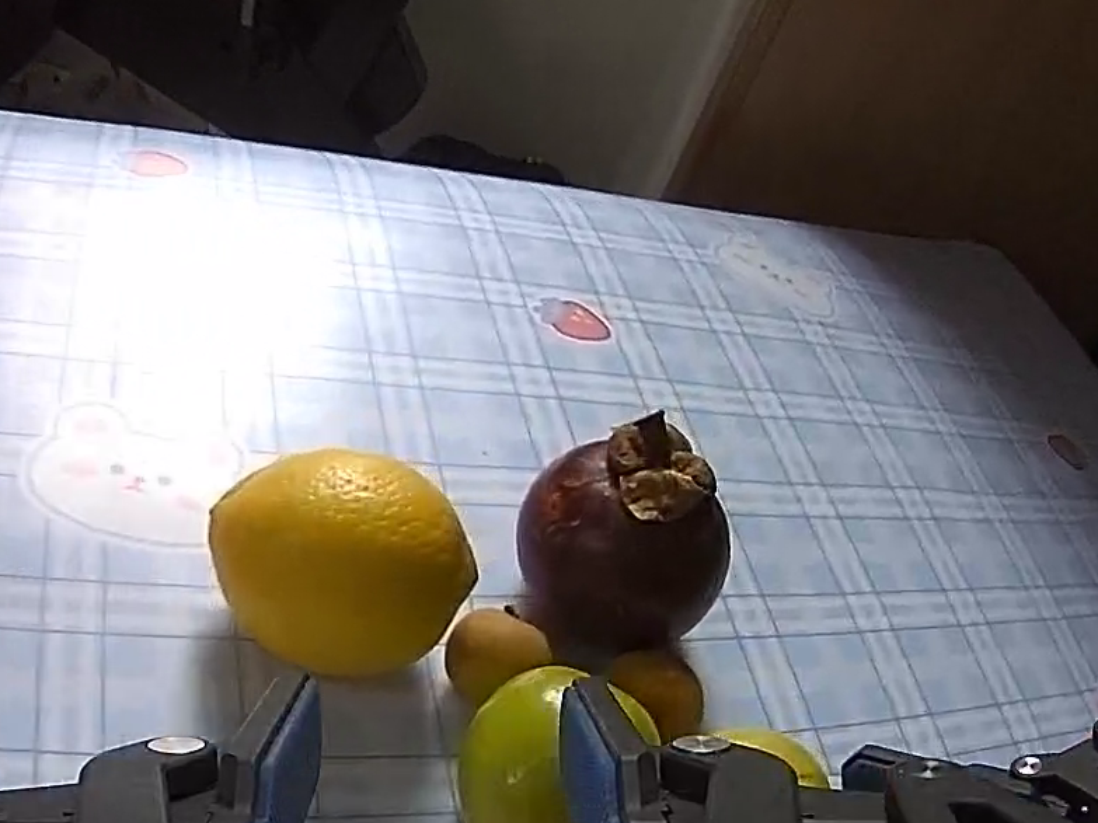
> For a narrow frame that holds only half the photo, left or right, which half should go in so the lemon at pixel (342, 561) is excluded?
right
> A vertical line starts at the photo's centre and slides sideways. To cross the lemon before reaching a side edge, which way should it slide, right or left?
left
